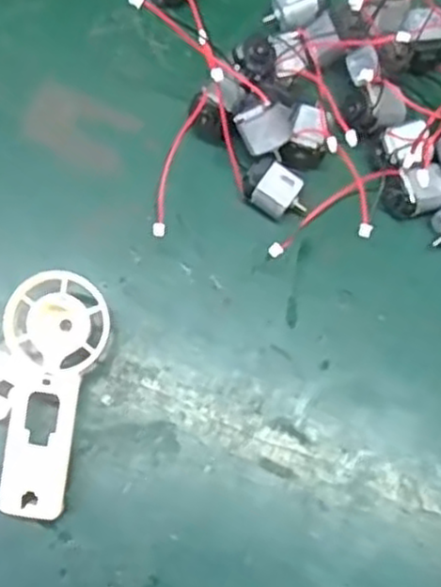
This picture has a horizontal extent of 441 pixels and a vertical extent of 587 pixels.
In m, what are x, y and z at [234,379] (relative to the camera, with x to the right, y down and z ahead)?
(0.006, 0.036, 0.309)

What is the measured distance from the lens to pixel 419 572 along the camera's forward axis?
11.56 inches

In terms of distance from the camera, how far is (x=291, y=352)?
12.34 inches

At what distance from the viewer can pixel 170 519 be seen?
0.293m

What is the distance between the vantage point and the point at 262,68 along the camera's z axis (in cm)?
31.8

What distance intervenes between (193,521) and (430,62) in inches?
8.84

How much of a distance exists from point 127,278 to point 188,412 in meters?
0.064

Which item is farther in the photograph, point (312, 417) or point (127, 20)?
point (127, 20)

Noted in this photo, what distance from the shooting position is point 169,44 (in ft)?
1.132

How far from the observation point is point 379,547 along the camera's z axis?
29.5 cm

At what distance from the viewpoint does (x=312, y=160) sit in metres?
0.329

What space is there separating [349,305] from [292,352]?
0.032 m

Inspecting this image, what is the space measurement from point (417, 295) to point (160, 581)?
0.160 m

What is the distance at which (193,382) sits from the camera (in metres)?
0.308

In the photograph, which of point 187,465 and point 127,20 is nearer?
point 187,465

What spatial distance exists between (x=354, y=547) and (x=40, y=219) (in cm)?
19.0

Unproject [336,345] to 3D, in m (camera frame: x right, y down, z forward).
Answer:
(0.048, 0.022, 0.315)

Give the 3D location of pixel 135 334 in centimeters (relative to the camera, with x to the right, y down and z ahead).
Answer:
(-3.6, 1.8, 31.2)

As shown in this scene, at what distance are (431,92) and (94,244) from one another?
166mm

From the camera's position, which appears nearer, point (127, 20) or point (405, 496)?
point (405, 496)

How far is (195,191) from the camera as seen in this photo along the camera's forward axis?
32.7cm
